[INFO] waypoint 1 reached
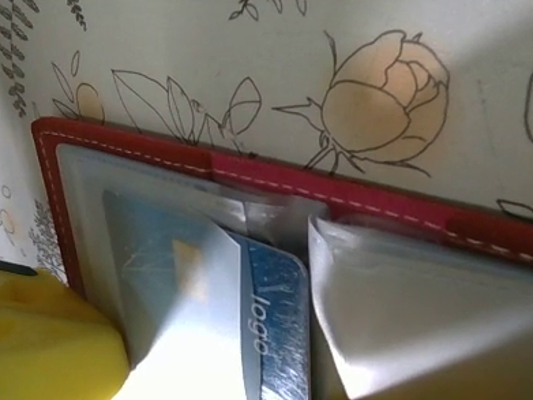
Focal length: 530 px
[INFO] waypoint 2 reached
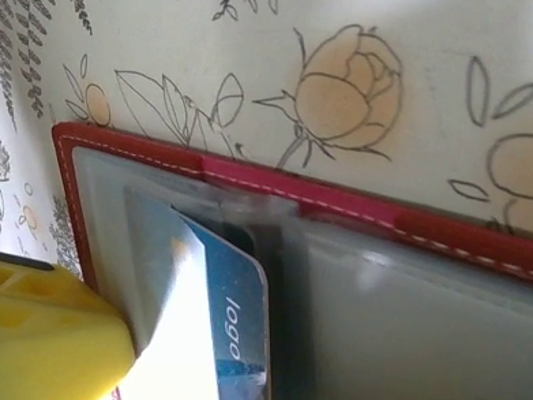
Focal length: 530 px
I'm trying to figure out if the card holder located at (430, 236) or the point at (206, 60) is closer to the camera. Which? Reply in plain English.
That's the card holder located at (430, 236).
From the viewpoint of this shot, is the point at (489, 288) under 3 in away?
Yes
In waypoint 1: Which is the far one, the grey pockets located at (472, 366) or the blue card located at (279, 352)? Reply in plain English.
I think the blue card.
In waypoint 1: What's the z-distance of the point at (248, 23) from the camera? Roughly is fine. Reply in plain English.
3 in from the camera.
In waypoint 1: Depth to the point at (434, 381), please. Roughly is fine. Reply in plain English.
It's 3 in away.
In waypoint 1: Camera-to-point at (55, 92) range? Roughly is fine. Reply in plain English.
Roughly 5 in.
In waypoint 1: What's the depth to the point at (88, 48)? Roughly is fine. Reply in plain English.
Somewhere near 4 in.
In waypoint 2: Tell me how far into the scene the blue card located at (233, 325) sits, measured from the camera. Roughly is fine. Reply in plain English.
That's 4 in.
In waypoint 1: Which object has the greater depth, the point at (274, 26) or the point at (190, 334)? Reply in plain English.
The point at (190, 334) is further.
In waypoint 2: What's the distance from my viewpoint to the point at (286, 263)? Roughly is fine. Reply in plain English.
About 3 in from the camera.
